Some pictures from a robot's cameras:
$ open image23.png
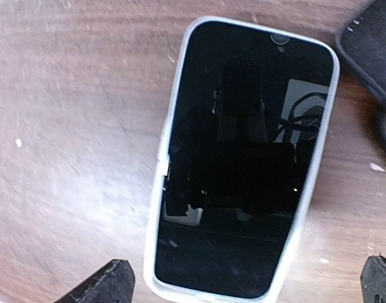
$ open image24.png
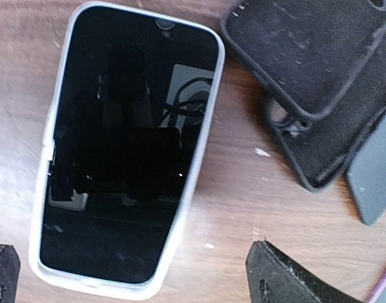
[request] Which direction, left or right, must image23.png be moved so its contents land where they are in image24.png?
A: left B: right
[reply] A
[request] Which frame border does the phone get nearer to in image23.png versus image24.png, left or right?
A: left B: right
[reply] B
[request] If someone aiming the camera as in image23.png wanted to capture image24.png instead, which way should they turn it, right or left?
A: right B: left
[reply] A
